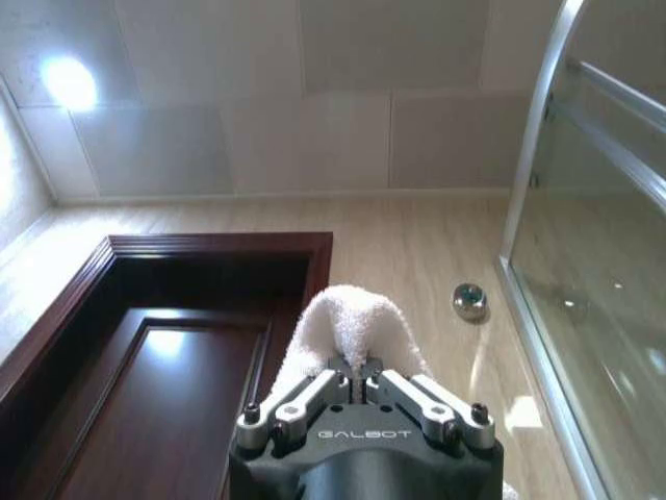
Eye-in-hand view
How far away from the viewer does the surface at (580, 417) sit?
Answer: The surface at (580, 417) sits about 66.6 cm away.
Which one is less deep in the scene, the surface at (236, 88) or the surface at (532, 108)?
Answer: The surface at (532, 108), by the look of it.
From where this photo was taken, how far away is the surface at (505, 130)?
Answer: 118.9 cm from the camera.
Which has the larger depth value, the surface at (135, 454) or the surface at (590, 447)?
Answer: The surface at (135, 454) is deeper.
